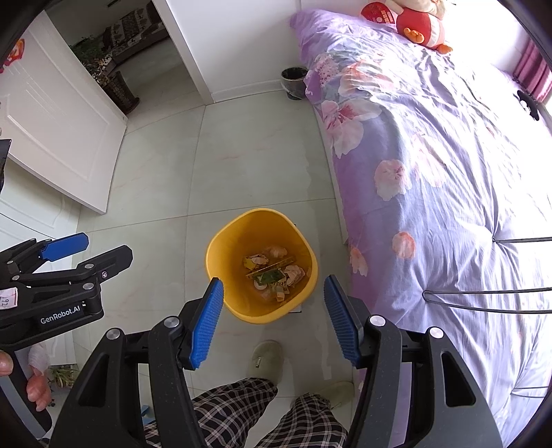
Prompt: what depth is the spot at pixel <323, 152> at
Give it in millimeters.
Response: About 931 mm

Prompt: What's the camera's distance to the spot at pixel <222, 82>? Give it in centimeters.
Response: About 103.3 cm

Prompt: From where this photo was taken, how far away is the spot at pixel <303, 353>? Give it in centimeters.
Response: About 67.9 cm

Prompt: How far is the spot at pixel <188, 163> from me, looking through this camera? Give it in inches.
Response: About 40.2 in

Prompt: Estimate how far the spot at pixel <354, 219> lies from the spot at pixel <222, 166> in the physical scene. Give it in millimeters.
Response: About 772 mm

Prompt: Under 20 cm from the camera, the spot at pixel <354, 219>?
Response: No

